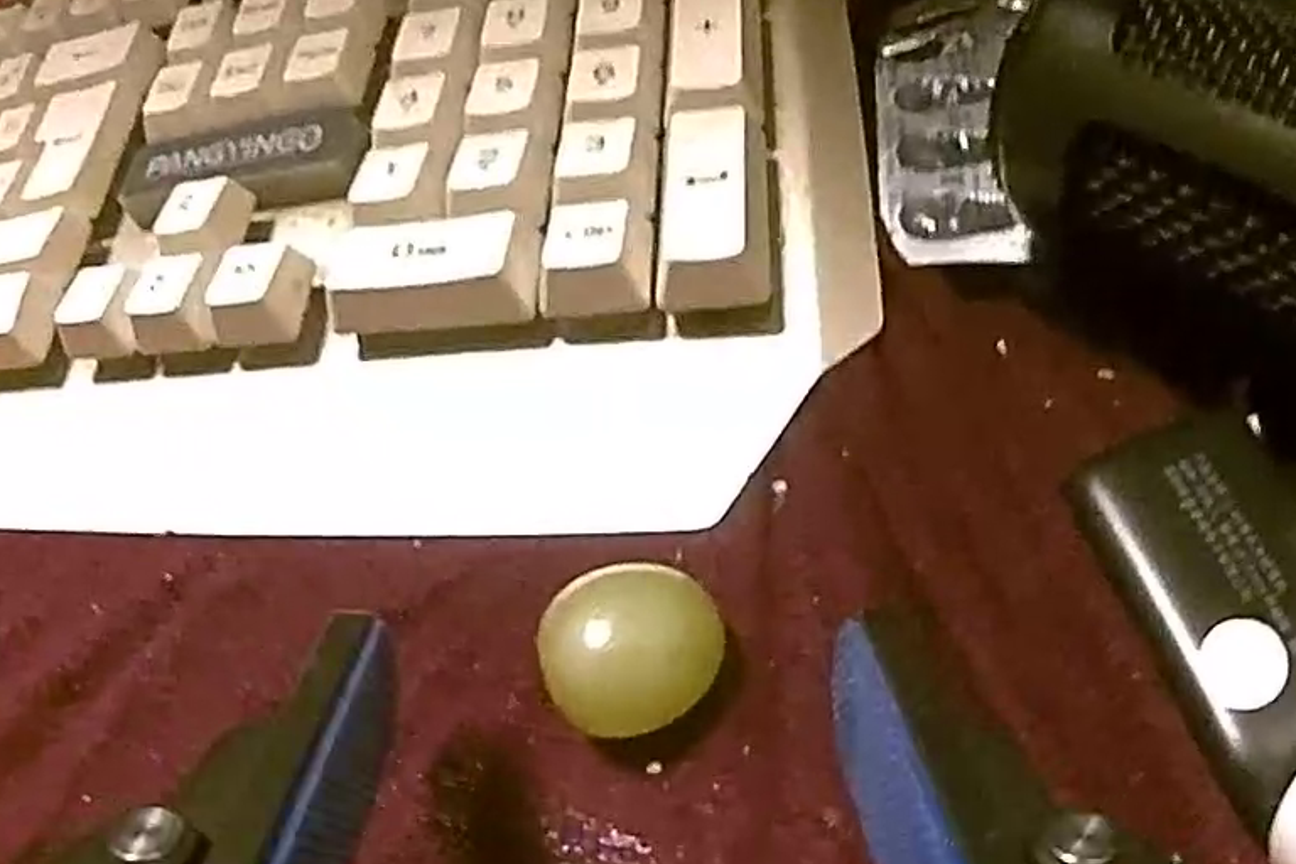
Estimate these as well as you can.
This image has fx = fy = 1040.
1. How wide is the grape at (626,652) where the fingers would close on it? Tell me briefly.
roughly 0.9 inches
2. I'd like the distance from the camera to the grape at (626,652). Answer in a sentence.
I'd estimate 4.8 inches.
